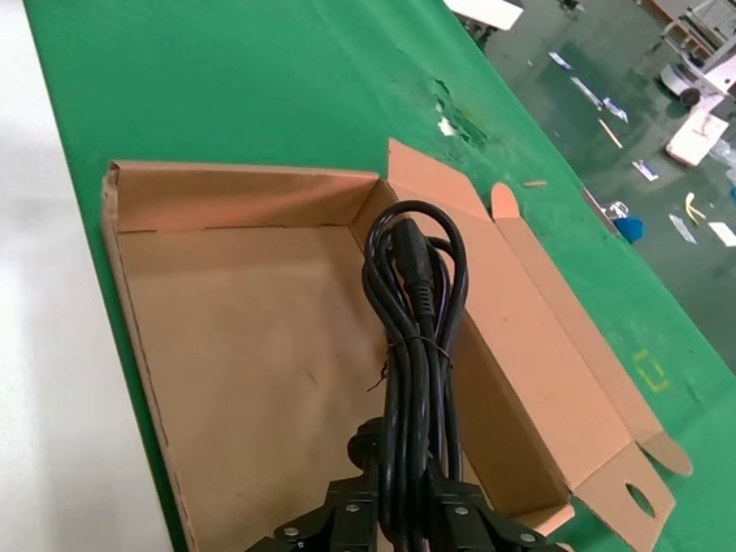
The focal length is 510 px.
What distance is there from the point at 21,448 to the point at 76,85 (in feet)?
0.797

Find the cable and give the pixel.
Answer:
(418, 295)

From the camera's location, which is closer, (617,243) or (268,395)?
(268,395)

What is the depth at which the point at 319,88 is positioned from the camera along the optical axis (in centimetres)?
48.4

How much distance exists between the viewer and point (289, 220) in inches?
13.82

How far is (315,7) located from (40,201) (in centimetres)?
42.3

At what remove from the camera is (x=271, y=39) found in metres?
0.494

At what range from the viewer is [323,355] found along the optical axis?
0.309 metres

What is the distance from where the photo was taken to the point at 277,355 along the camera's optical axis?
0.961ft

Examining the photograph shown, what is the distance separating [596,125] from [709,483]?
315.3 cm

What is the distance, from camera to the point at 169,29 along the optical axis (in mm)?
425

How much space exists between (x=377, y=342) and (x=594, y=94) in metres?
3.749

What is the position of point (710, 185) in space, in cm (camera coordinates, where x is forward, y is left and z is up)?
(347.4, -237.3, 63.1)

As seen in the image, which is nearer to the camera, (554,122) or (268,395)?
(268,395)

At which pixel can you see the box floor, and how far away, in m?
(242, 347), 0.285 m

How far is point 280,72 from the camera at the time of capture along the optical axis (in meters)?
0.468

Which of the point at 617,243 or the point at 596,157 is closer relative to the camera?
the point at 617,243

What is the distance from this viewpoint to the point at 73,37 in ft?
1.193

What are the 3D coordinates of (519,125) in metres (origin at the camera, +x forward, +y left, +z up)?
(0.667, -0.199, 0.198)
